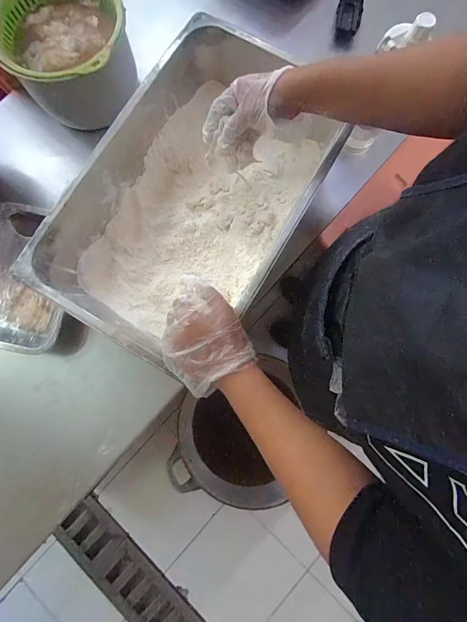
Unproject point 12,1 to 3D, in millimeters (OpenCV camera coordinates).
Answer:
(-391, -547, 518)

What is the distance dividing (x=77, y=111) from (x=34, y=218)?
0.238 meters

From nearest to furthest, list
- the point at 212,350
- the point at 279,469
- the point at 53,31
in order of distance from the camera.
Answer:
the point at 279,469, the point at 212,350, the point at 53,31

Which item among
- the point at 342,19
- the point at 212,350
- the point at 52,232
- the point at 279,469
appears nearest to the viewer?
the point at 279,469

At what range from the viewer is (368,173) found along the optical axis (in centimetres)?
70.0

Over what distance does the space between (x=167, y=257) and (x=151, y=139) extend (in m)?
0.215

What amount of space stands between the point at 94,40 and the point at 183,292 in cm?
50.3

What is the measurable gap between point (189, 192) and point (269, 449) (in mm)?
467

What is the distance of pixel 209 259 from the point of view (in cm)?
59.0

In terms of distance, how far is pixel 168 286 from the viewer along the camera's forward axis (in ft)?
1.912

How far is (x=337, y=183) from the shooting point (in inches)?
28.68

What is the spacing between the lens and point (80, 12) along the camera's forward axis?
53.3cm

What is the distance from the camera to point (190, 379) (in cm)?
41.4

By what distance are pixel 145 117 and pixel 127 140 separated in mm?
51

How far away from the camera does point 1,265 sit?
57.7 centimetres

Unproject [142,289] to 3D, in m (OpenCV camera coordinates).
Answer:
(-0.171, -0.041, 0.583)

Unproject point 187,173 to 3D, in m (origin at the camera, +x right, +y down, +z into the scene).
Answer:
(-0.091, -0.276, 0.606)

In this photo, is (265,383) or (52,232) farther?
(52,232)

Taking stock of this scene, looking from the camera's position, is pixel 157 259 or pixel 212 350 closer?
pixel 212 350

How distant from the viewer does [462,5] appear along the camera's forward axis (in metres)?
0.745

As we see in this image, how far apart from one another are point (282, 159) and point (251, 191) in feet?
0.362

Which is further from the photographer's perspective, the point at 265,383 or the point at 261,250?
the point at 261,250

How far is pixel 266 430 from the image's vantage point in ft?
1.249
